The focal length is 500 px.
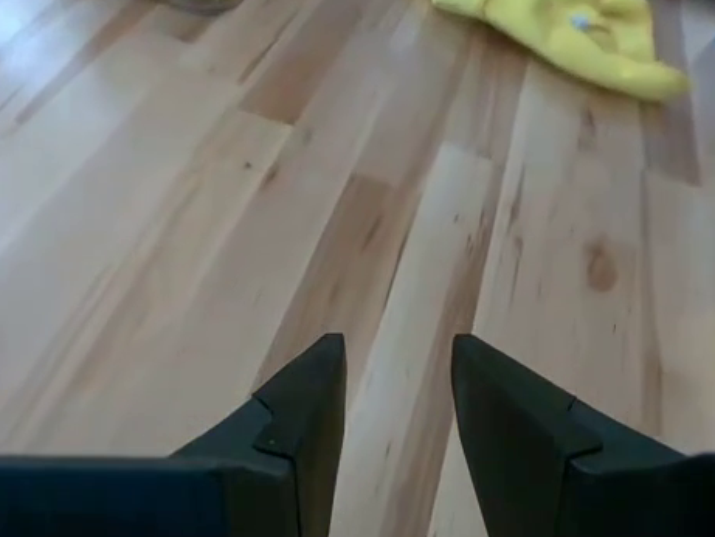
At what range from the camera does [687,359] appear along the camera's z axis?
0.260 m

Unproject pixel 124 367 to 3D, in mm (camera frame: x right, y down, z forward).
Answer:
(-100, 42, 215)

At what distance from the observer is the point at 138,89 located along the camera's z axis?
30.8 centimetres

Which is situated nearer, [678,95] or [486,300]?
[486,300]

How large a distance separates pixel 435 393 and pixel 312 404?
16.7cm

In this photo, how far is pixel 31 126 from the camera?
27.9 centimetres

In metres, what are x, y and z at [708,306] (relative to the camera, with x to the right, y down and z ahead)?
(0.199, 0.022, 0.281)

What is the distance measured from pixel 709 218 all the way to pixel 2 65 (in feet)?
1.480

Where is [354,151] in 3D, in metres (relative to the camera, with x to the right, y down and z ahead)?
(-0.002, -0.071, 0.306)

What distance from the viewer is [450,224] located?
286 millimetres

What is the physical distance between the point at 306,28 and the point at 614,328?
11.39 inches

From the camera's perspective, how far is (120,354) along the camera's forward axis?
0.218m

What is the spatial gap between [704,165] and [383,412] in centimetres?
29.9

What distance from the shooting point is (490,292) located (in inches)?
10.41

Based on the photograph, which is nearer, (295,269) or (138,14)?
(295,269)

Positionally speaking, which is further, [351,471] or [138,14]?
[138,14]

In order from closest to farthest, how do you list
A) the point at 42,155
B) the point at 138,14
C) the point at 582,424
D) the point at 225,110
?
the point at 582,424, the point at 42,155, the point at 225,110, the point at 138,14

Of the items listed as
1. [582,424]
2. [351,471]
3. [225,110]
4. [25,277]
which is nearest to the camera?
[582,424]

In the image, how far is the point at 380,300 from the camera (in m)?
0.252

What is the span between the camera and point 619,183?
1.073 ft

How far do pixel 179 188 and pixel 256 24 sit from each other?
163mm

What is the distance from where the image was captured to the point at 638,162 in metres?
0.342

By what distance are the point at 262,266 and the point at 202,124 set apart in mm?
106
